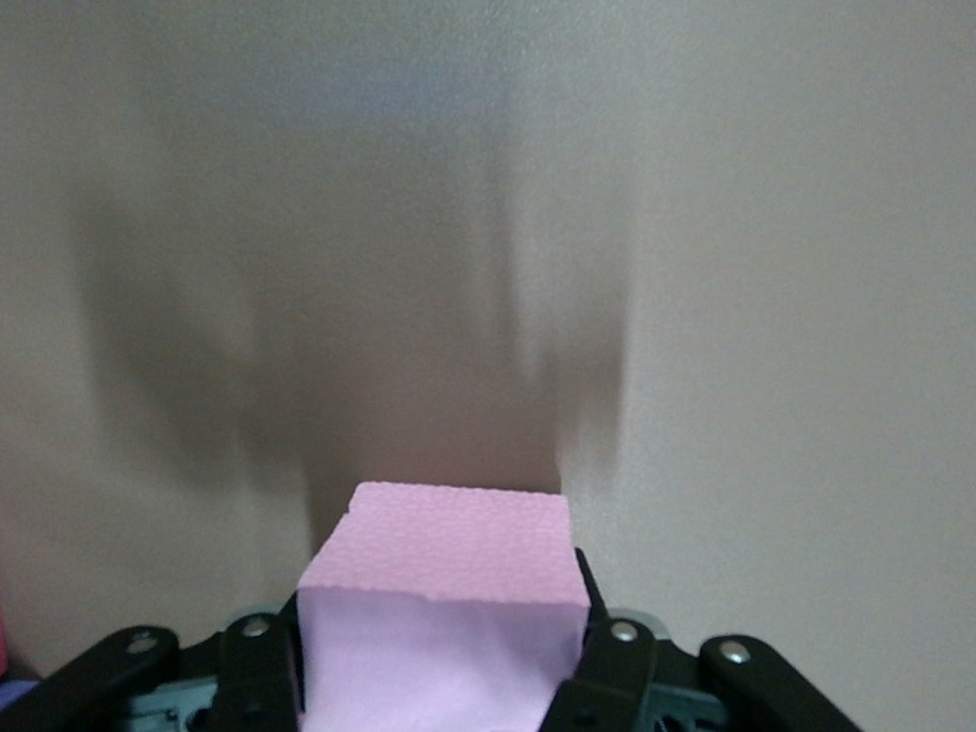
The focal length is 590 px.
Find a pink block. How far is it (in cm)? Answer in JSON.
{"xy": [446, 603], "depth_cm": 11.3}
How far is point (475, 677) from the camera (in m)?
0.115
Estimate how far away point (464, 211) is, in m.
0.153
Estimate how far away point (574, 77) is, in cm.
14.7
